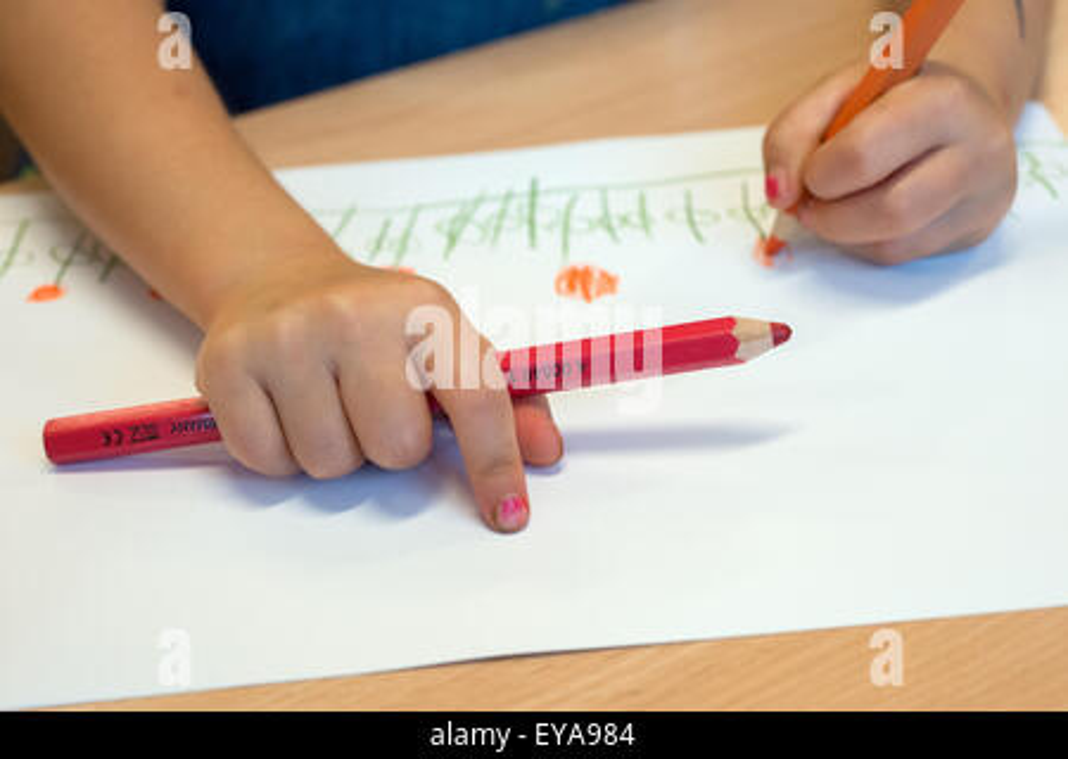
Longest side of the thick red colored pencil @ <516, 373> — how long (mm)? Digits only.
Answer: 170
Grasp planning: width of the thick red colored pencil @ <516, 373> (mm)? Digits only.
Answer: 9
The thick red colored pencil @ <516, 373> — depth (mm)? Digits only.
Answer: 352
